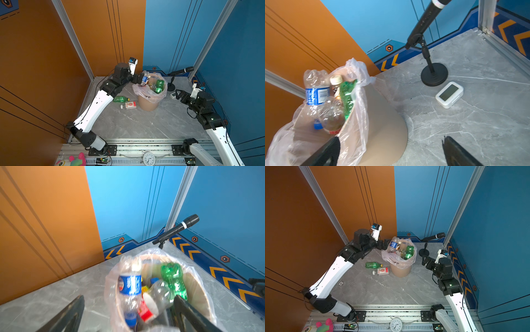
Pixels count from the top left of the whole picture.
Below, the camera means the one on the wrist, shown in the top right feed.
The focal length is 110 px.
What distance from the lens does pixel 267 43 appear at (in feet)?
1.637

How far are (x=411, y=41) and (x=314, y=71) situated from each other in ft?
0.976

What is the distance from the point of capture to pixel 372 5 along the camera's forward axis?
17.30 inches

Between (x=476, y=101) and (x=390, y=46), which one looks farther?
(x=390, y=46)

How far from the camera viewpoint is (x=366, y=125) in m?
0.188

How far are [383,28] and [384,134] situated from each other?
0.446 metres

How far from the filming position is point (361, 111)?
18.4cm

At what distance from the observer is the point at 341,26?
0.485 meters

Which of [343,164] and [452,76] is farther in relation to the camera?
[452,76]

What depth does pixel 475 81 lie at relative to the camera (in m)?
0.396

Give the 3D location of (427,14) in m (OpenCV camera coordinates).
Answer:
(0.076, -0.165, 0.276)

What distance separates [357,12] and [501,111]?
2.013 feet

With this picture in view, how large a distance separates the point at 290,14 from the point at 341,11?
22.4 centimetres

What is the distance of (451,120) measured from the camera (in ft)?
1.202

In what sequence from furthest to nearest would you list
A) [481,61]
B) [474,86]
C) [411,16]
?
1. [411,16]
2. [481,61]
3. [474,86]

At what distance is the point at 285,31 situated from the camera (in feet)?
1.547

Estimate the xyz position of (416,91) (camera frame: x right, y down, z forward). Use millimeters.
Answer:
(83, 36, 490)
